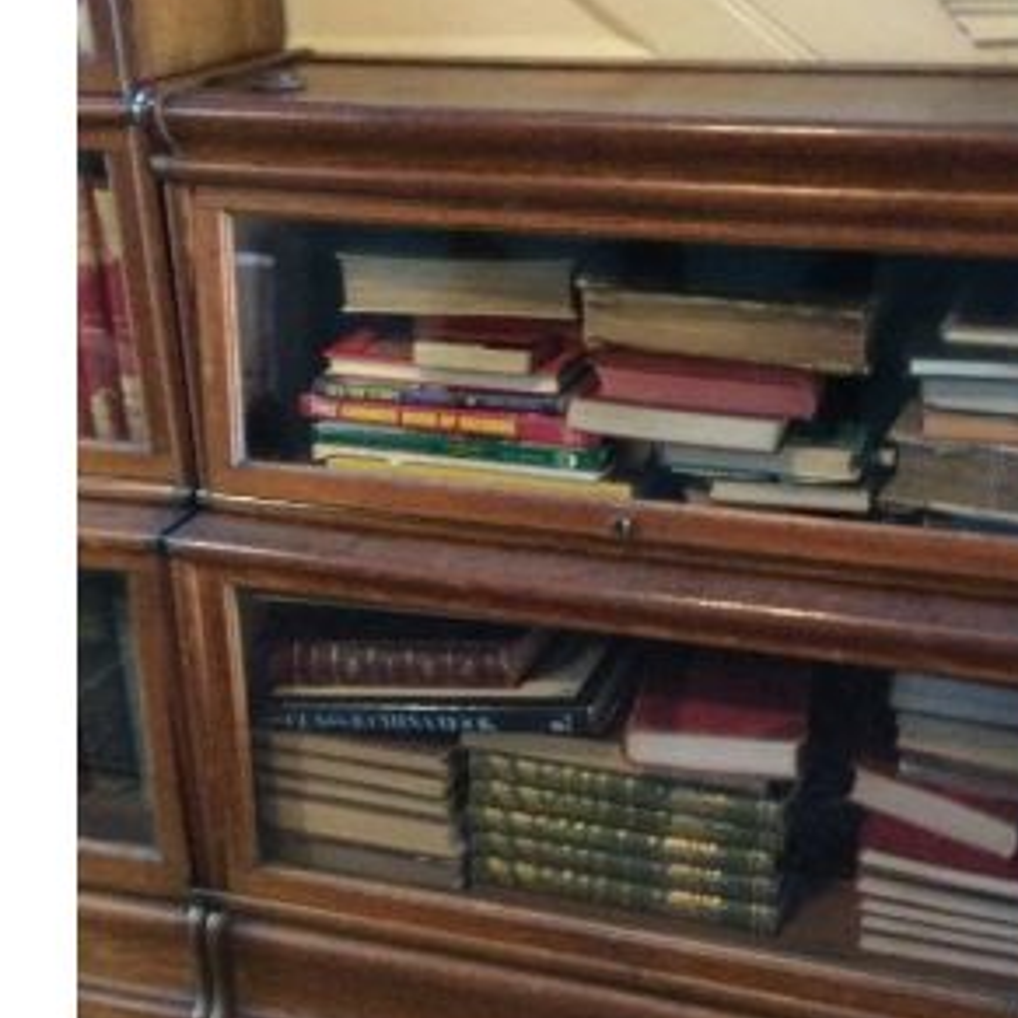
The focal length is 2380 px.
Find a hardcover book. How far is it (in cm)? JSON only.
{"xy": [624, 893], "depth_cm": 204.0}
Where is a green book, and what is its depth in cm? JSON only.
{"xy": [634, 788], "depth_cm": 202.5}
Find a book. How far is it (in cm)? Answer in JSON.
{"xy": [456, 711], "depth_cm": 203.2}
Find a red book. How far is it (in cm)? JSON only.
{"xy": [453, 421], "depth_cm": 193.2}
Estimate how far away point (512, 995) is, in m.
2.046
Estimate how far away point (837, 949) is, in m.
1.984
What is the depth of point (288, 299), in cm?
194.4
